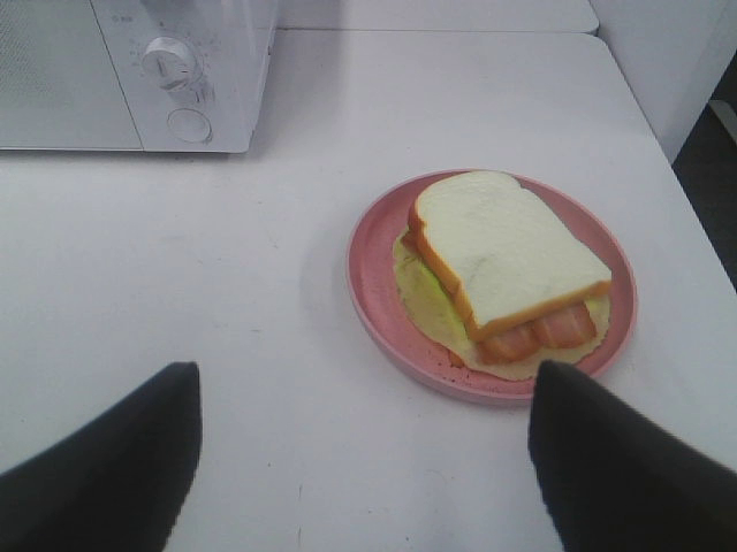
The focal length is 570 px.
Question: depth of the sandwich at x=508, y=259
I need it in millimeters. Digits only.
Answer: 396

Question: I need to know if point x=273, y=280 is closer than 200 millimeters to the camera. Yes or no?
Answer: no

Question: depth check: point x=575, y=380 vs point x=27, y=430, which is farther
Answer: point x=27, y=430

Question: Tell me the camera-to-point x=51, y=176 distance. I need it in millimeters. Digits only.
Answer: 517

